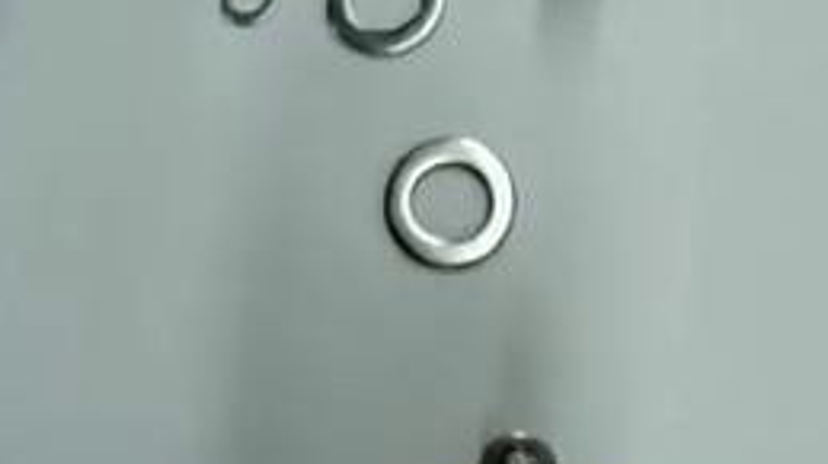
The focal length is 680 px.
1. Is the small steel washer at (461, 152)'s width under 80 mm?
yes
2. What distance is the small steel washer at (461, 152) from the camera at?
0.188 m
